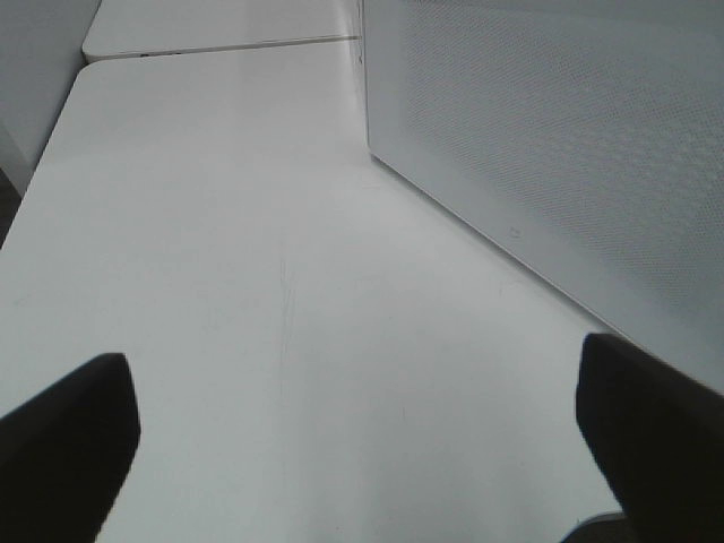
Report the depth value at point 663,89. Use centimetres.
~28.3 centimetres.

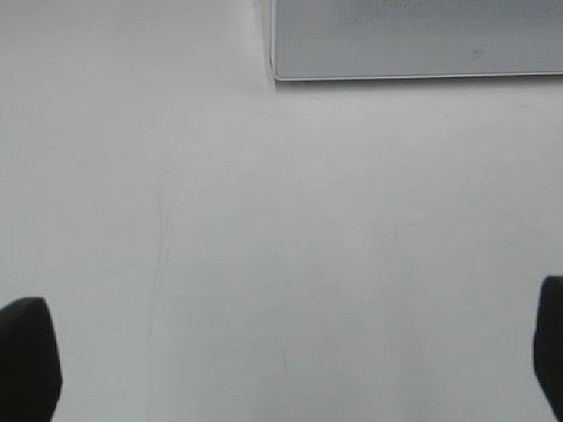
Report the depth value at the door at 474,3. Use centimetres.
~46.7 centimetres.

